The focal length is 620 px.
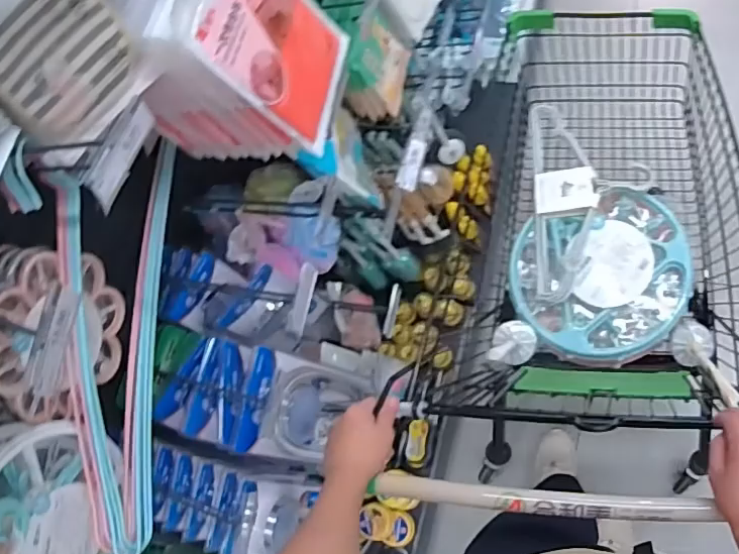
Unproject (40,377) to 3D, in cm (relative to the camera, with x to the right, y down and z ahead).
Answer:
(-29.1, 8.8, 48.5)

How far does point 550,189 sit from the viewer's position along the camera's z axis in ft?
3.854

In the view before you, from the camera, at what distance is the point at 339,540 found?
1.676ft

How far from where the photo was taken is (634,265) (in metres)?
1.067

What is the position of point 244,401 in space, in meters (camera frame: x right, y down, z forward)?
(-0.194, 0.189, 0.926)

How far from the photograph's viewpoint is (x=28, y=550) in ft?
2.151

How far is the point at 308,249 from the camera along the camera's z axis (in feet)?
3.682

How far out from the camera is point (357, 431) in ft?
2.254

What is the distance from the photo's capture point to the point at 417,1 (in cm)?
113.9

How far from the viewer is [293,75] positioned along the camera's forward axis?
0.761 m

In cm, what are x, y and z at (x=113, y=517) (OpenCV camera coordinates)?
(-33.8, 30.7, 71.1)

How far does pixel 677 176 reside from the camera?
45.01 inches
